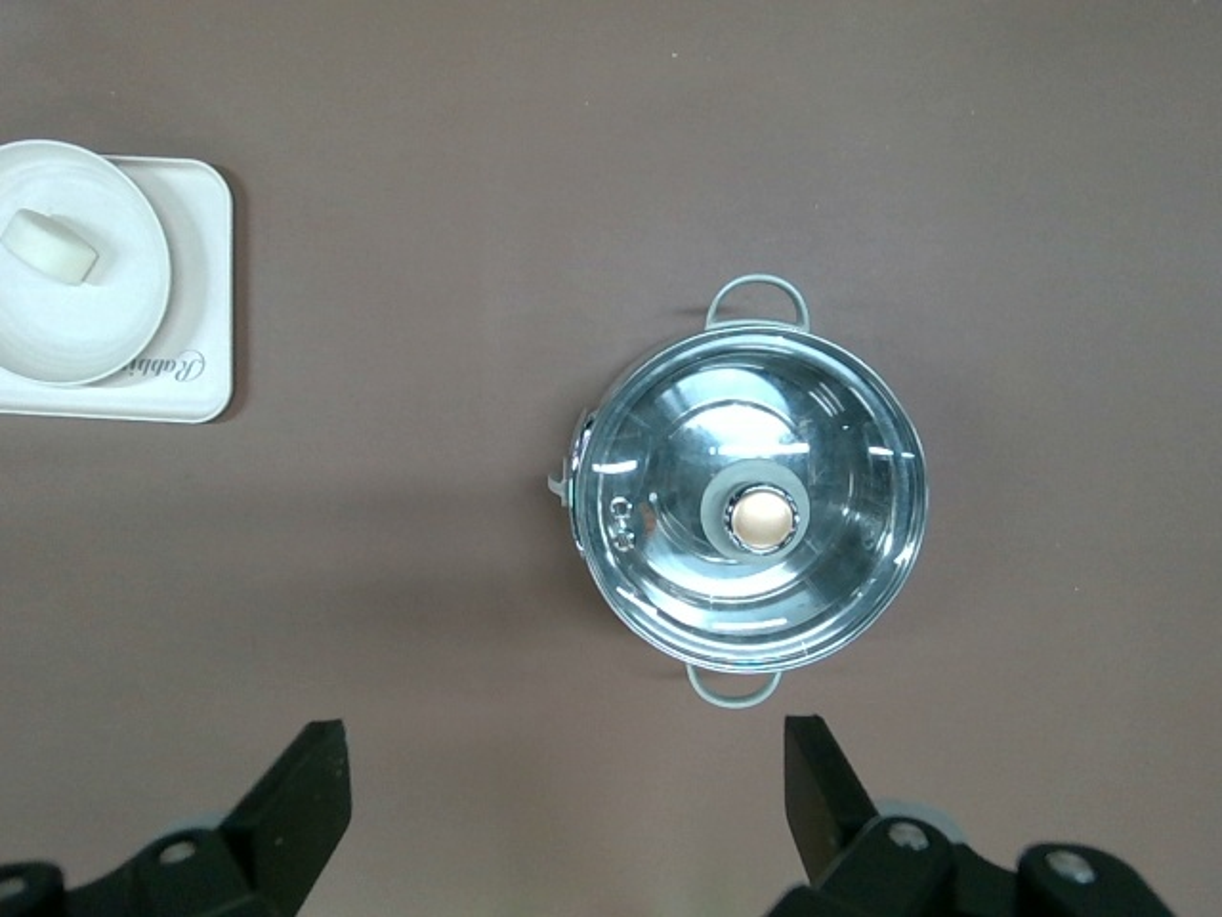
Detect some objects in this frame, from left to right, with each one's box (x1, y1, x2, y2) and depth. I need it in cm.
1. white plate: [0, 141, 170, 386]; 63.2 cm
2. white tray: [0, 157, 233, 424]; 63.3 cm
3. silver cooking pot: [550, 275, 928, 707]; 46.0 cm

